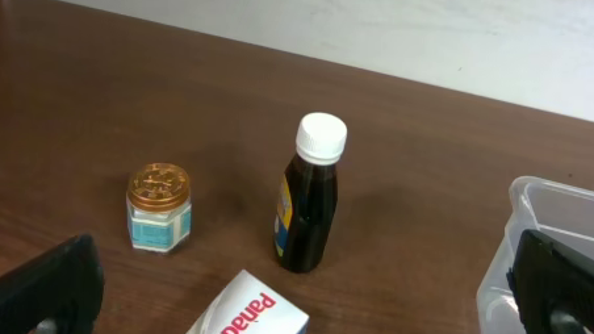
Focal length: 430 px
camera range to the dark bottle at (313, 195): 26.7 cm
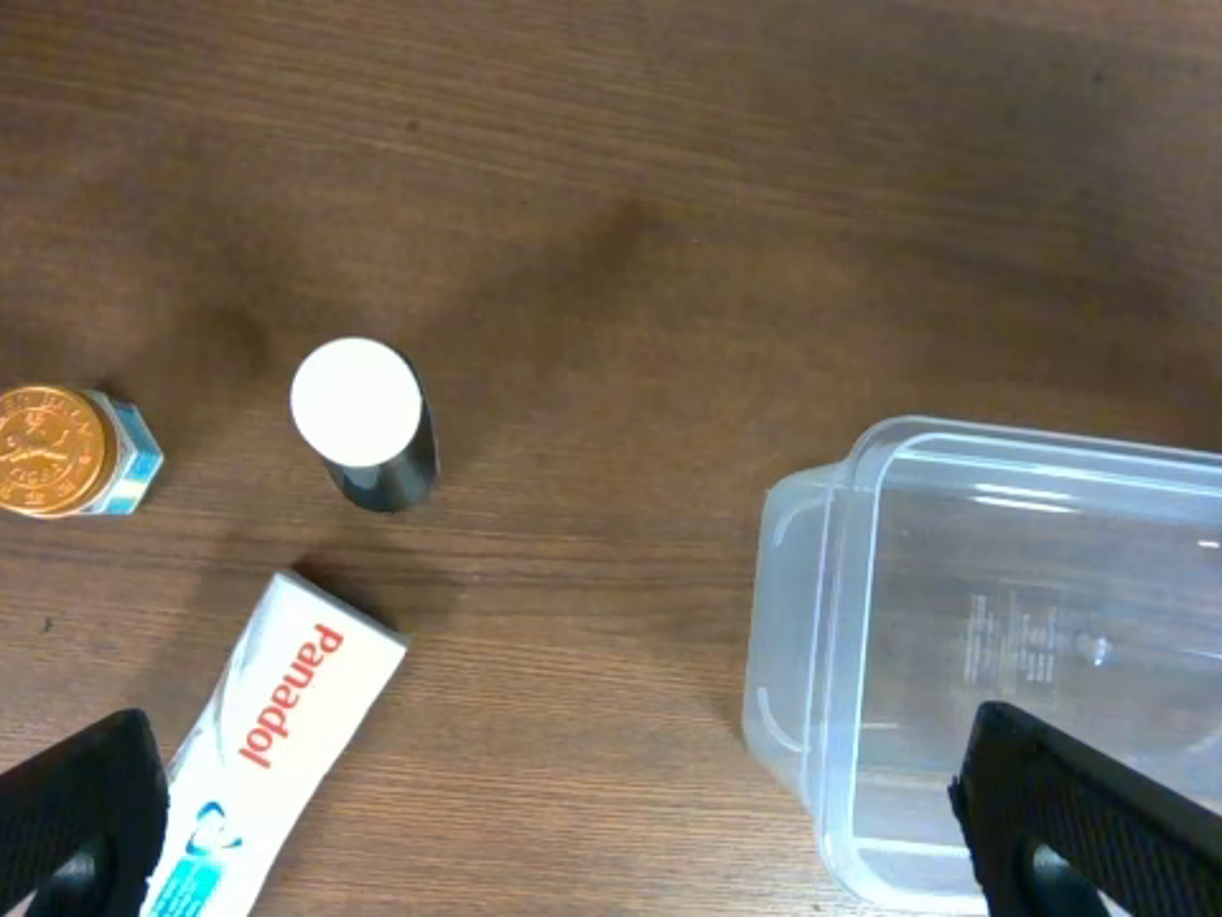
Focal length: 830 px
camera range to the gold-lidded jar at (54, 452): 24.2 cm
